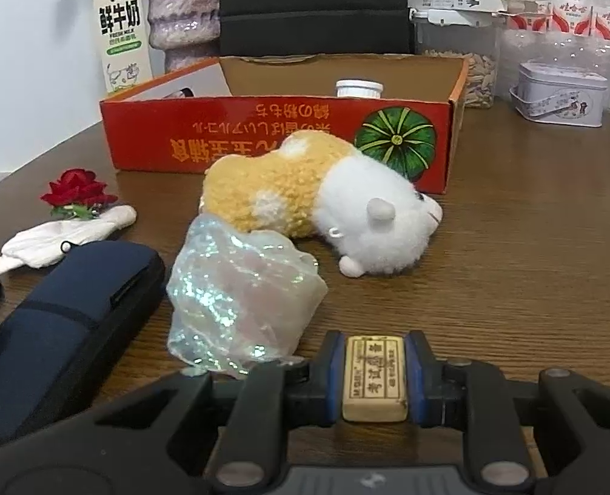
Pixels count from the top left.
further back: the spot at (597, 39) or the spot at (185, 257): spot at (597, 39)
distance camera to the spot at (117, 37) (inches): 22
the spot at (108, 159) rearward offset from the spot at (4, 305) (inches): 9
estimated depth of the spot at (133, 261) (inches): 9
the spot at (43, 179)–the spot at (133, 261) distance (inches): 12
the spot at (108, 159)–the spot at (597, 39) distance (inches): 25
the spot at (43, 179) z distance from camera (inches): 17
